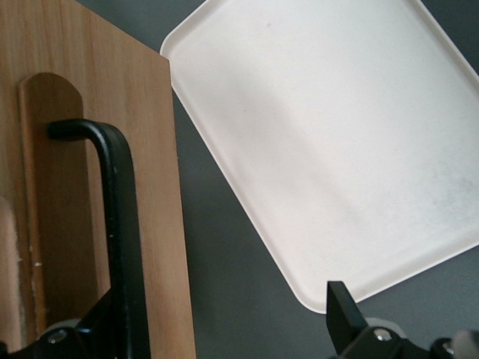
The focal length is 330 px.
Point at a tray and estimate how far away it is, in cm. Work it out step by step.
Location: (360, 143)
Edge pixels: (230, 185), (458, 51)
Size in pixels = √((458 - 230)² + (185 - 51)²) = 264 px
Actual size ≈ 27.2 cm
Distance from the camera = focal length × actual size / size in pixels = 330 × 27.2 / 264 = 34.0 cm
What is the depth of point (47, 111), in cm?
13.7
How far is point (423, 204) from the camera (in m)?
0.330
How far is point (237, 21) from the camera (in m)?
0.387
